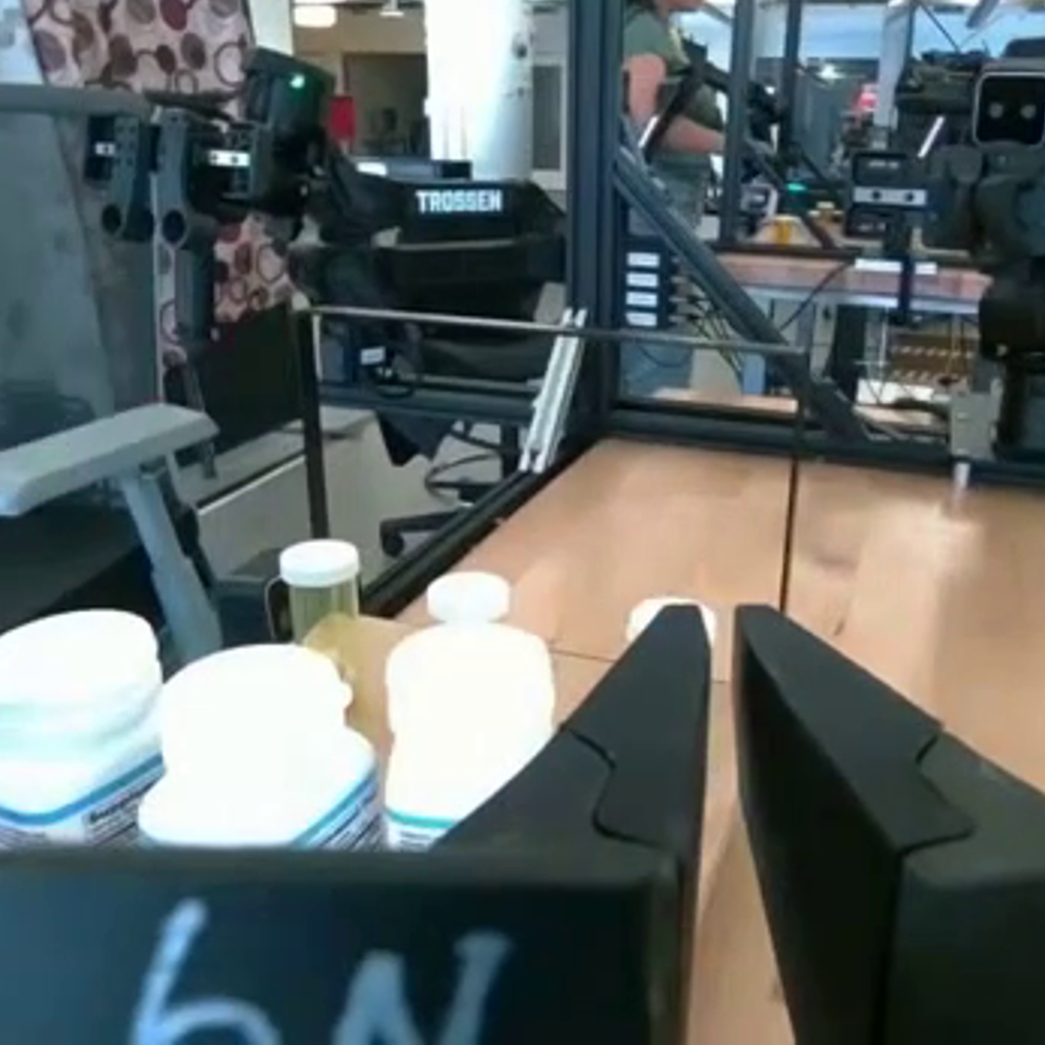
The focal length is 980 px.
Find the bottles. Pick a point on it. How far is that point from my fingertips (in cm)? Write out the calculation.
Where the fingertips would meet: pixel (712, 657), depth ≈ 10.9 cm
Bottles: pixel (260, 751), depth ≈ 21.7 cm
Ahead = object depth - fingertip depth = 21.7 - 10.9 = 10.8 cm
Right of the fingertips ≈ -9.1 cm
Down from the fingertips ≈ 4.0 cm
Distance = √(ahead² + right² + down²) = √(10.8² + (-9.1)² + 4.0²) = 14.7 cm
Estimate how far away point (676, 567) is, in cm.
60.2
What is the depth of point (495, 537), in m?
0.638
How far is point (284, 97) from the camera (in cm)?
72.4
